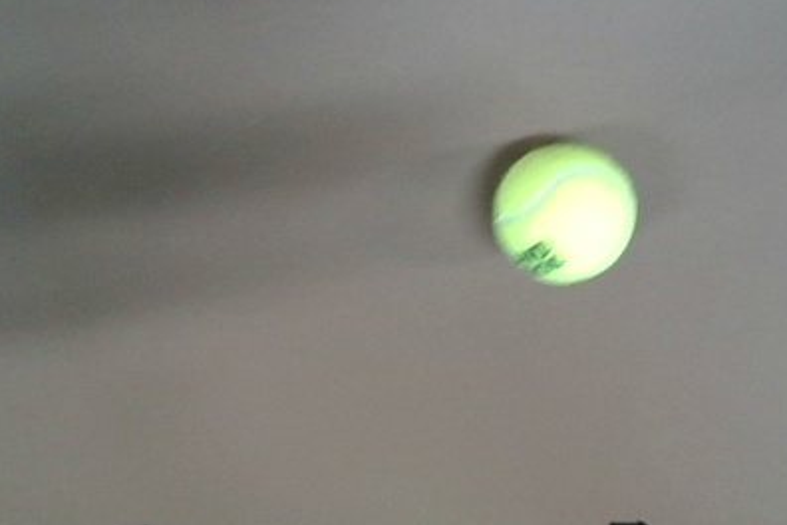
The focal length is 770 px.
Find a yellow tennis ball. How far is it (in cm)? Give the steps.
Pixel: (567, 209)
Opposite edges: (521, 269), (607, 154)
Size in pixels = √((607 − 521)² + (269 − 154)²) = 144 px
Real size ≈ 6.7 cm
Distance = focal length × real size / size in pixels = 770 × 6.7 / 144 = 35.8 cm
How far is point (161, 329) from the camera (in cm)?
41.8
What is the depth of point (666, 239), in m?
0.431
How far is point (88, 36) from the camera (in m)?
0.336
